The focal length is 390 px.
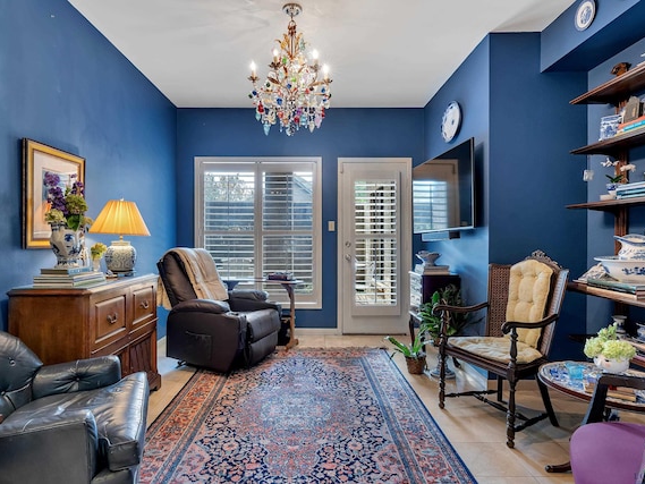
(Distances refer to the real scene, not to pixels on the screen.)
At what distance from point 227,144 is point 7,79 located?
2.66 m

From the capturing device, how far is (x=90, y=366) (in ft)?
6.30

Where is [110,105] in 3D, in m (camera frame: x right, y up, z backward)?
(-1.75, 1.12, -3.21)

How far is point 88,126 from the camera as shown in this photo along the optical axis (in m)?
2.90

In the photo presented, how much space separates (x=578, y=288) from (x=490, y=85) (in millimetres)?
1631

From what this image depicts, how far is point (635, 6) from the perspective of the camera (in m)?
2.14

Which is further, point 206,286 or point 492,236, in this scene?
point 206,286

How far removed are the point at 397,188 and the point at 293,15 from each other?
8.14 feet

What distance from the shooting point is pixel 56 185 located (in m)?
2.47

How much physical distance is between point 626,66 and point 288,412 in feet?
10.1

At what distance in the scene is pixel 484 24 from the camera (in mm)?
2845

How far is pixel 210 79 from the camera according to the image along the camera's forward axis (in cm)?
386

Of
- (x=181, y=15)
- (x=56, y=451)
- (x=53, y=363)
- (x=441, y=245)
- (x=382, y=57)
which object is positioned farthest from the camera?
(x=441, y=245)

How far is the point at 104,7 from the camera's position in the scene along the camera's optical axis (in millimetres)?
2649

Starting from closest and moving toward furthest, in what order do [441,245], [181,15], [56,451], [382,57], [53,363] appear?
[56,451], [53,363], [181,15], [382,57], [441,245]

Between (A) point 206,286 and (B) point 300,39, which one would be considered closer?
(B) point 300,39

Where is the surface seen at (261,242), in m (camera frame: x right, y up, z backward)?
(-0.74, 0.00, -4.72)

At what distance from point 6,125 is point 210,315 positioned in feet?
6.21

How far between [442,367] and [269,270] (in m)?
2.58

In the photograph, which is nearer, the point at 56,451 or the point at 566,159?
the point at 56,451

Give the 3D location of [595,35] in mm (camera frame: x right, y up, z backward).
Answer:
(1719, 1298, -2434)

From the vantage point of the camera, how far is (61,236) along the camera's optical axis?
215cm

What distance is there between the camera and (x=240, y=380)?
3163mm
